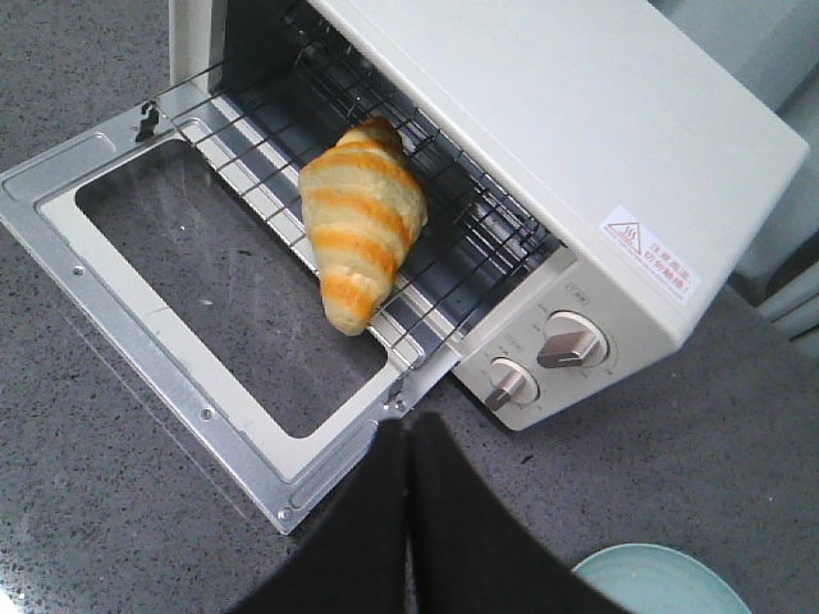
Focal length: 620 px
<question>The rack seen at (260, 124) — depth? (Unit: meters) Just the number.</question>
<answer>0.467</answer>
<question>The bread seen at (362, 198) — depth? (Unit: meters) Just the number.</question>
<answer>0.374</answer>
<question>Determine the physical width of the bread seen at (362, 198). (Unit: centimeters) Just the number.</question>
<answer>7.5</answer>
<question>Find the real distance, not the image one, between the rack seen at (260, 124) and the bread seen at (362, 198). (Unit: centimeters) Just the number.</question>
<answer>14.3</answer>
